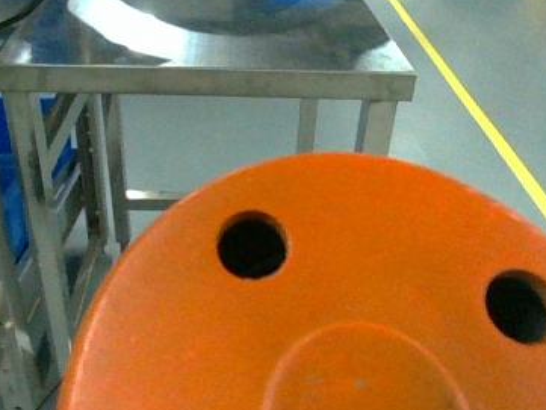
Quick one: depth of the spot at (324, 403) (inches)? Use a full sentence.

The distance between the lens and the spot at (324, 403) is 2.8 in.

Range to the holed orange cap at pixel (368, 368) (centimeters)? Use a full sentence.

In camera coordinates, the holed orange cap at pixel (368, 368) has a depth of 7.2 cm.

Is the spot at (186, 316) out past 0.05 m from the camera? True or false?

true

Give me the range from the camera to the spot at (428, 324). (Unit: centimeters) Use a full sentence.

From where the picture was taken, the spot at (428, 324) is about 7.6 cm away.

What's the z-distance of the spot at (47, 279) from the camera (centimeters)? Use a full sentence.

The spot at (47, 279) is at a depth of 92.4 cm.

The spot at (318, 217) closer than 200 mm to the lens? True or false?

true

